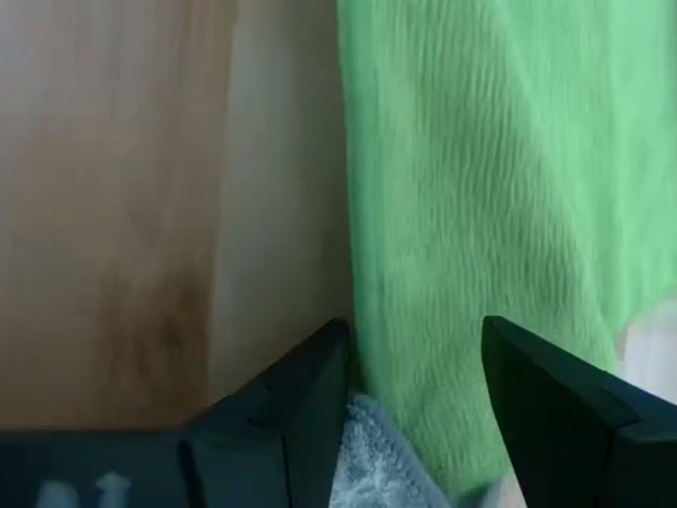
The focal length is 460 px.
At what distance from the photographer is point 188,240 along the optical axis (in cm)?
9.0

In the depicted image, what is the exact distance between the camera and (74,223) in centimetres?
7.9

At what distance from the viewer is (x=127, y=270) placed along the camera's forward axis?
0.084 metres

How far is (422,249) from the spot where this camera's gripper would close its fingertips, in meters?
0.022

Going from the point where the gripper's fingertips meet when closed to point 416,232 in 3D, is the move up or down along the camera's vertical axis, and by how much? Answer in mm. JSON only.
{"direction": "up", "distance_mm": 26}

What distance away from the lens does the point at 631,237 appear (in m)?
0.179

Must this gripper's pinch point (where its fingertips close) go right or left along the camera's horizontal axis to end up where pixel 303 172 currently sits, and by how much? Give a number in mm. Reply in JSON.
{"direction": "left", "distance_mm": 25}

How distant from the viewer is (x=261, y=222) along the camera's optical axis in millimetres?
98

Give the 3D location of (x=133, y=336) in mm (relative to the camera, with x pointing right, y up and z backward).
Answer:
(-37, -15, -86)

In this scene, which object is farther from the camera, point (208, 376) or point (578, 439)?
point (208, 376)

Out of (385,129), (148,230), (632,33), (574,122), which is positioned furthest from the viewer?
(632,33)

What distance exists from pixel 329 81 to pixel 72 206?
0.058 meters

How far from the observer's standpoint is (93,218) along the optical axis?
0.081m

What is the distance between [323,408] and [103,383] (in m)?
0.040

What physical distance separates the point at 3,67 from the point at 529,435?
0.104 metres

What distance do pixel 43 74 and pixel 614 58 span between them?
179 millimetres

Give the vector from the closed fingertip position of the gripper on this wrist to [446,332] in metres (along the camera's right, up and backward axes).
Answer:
(0.010, 0.000, -0.008)

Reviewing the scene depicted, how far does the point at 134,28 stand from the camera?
0.266 feet

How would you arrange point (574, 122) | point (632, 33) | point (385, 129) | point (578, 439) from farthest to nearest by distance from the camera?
point (632, 33)
point (574, 122)
point (385, 129)
point (578, 439)

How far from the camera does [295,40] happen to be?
0.098 metres

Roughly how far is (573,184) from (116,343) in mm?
141

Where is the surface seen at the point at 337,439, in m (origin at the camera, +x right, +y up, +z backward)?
(0.000, -0.036, -0.088)

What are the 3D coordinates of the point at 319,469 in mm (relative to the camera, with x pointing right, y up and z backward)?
(-3, -35, -75)

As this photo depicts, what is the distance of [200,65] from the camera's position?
0.088 meters

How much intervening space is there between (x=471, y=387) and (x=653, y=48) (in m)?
0.169

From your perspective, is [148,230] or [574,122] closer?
[148,230]

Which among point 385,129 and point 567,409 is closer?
point 567,409
